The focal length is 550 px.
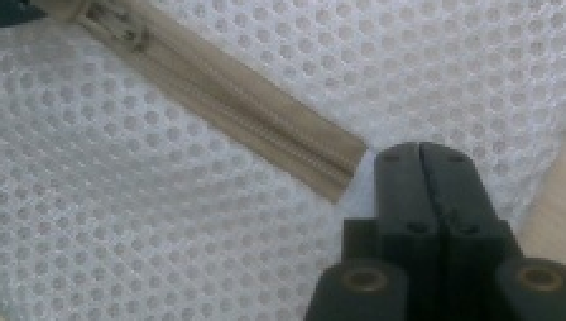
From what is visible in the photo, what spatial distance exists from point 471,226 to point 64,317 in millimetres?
95

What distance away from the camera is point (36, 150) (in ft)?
0.439

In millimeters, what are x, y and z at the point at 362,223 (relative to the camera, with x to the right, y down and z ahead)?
(12, 9, 81)

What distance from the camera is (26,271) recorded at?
0.131 metres

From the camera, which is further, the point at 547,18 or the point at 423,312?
the point at 547,18

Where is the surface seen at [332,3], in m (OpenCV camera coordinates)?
(0.011, -0.033, 0.117)

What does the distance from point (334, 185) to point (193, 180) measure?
34 millimetres

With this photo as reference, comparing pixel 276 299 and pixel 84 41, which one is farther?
pixel 84 41

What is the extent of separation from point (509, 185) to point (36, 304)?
105mm

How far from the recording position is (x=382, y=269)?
6.8cm

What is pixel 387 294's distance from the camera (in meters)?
0.063

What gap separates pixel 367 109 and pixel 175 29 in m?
0.047

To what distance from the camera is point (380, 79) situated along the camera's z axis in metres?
0.114

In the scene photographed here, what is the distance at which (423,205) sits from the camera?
75 millimetres

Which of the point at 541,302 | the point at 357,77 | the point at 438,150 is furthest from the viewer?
the point at 357,77

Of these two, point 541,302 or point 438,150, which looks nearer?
point 541,302

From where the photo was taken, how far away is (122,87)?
0.416 ft

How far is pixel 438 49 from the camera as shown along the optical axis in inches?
4.37

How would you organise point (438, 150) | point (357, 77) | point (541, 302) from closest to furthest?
point (541, 302), point (438, 150), point (357, 77)

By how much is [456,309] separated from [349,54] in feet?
0.207

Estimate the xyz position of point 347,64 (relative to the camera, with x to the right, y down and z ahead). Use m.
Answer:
(0.014, -0.020, 0.116)

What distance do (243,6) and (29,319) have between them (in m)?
0.084

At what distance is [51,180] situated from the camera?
0.133m
